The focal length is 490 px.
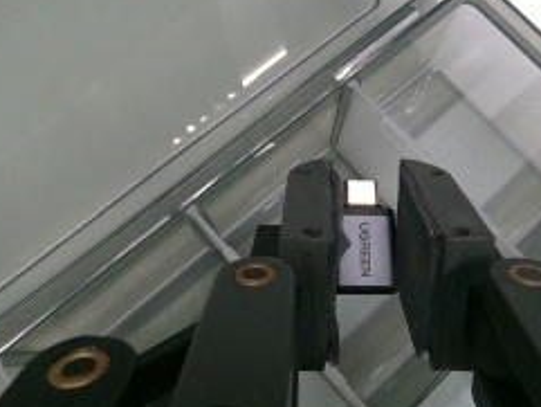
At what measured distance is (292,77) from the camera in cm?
16.4

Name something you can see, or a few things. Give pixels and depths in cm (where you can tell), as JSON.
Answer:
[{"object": "smoky clear organizer box", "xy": [535, 147]}, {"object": "small silver adapter", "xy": [364, 248], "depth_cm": 9.8}]

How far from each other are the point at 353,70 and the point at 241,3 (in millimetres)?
71

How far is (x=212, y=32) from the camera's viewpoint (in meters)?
0.17

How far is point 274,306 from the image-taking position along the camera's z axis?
6.6cm

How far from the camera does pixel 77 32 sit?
17.1cm

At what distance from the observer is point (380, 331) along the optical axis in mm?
141

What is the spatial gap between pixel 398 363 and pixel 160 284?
73 millimetres

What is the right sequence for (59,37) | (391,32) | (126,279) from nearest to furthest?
(391,32), (126,279), (59,37)

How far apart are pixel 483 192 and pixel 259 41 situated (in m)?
0.09

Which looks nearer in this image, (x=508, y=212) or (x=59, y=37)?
(x=508, y=212)

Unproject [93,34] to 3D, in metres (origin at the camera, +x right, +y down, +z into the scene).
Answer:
(-0.058, -0.056, 0.171)

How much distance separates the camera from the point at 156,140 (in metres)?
0.16

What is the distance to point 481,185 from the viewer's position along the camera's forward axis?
6.00 inches

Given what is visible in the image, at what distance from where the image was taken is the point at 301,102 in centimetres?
11.9

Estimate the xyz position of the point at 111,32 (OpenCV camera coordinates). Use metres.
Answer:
(-0.052, -0.057, 0.171)

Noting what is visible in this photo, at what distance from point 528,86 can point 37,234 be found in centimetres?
15.0

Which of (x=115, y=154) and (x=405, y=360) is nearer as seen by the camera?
(x=405, y=360)
